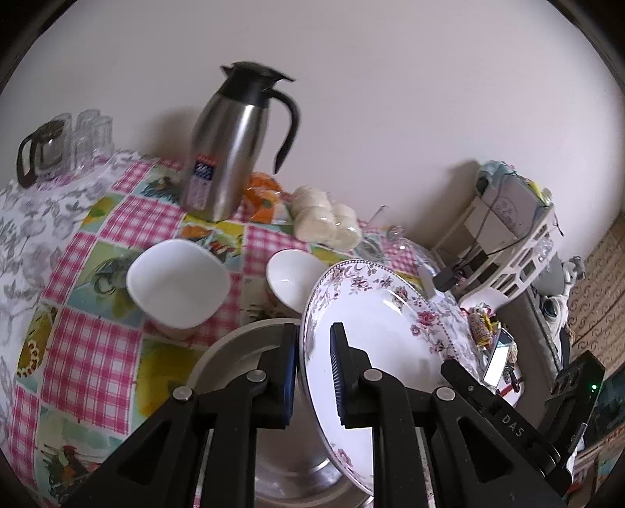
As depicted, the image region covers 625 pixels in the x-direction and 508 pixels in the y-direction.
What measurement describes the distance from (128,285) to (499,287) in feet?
3.284

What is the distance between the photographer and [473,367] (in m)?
0.479

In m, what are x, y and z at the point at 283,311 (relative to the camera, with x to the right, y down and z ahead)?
(-0.035, 0.052, 0.289)

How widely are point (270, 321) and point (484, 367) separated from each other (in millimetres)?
631

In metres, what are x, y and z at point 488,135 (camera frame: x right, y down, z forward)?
(0.580, -0.435, 0.532)

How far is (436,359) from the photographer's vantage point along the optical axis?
19.5cm

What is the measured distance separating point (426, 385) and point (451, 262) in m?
0.912

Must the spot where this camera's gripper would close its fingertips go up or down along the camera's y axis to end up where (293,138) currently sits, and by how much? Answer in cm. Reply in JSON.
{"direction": "up", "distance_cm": 23.5}

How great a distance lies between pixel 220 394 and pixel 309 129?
560 mm

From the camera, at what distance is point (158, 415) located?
53 millimetres

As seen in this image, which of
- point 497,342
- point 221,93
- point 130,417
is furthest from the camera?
point 497,342

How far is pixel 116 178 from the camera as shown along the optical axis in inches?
13.27

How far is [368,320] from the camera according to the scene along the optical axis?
190 mm

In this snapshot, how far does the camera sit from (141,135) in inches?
15.64

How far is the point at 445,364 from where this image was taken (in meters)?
0.179

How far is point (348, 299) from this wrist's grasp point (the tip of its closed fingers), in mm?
63

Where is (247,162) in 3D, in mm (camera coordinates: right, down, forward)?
(-105, -173, 355)

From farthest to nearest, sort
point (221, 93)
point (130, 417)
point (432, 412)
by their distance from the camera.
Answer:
1. point (221, 93)
2. point (130, 417)
3. point (432, 412)

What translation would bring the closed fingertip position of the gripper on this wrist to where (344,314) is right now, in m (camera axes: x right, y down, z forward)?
(0.026, 0.000, 0.049)

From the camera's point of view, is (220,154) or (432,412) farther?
(220,154)

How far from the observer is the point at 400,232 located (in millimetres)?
495

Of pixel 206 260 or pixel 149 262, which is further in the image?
pixel 206 260

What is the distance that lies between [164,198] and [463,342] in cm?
77.5

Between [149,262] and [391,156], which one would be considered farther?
[391,156]

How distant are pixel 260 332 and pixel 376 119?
545mm

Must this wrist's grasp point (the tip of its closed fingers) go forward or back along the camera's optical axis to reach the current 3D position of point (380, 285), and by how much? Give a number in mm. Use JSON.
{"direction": "forward", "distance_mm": 76}

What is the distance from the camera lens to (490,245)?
2.053 feet
